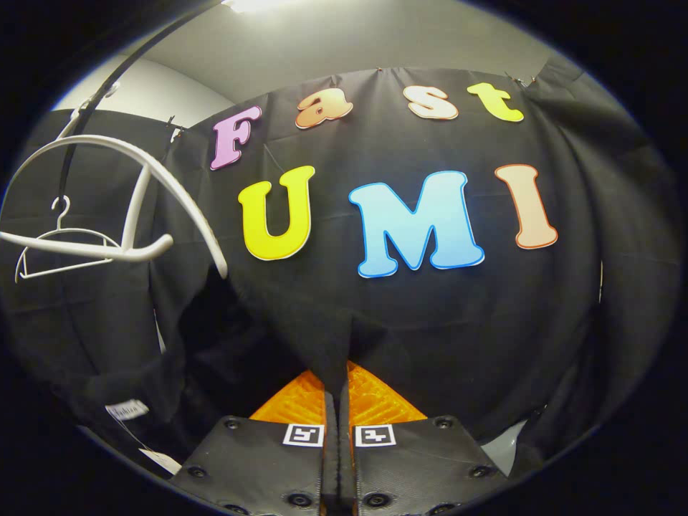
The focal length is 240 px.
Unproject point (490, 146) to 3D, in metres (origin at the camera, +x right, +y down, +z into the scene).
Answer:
(0.450, -0.390, 0.515)

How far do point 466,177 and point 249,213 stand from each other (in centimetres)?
67.1

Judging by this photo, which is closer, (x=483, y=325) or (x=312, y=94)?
(x=483, y=325)

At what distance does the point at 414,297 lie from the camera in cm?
53.8

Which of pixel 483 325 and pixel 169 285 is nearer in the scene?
pixel 483 325

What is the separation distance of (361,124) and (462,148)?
334 millimetres

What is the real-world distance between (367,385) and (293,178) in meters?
0.692

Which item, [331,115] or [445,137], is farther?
[331,115]

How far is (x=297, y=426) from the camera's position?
0.203 feet

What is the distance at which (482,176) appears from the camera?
0.519 metres

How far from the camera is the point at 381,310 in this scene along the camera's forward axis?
0.554 m

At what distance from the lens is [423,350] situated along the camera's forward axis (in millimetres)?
512

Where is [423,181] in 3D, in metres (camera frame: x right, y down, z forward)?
(0.218, -0.236, 0.567)

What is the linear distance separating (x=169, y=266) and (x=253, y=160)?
0.551 meters

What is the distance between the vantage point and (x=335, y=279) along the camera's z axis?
23.50 inches

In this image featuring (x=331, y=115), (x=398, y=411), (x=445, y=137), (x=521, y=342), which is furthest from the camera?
(x=331, y=115)

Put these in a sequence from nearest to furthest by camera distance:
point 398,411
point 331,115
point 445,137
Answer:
point 398,411, point 445,137, point 331,115

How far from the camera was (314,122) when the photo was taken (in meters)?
0.687

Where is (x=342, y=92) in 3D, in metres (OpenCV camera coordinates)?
(0.001, -0.738, 0.672)

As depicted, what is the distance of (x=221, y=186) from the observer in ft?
2.448

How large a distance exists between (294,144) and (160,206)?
654mm

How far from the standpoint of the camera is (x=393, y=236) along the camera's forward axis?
0.574 metres

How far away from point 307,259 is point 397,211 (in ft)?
0.928
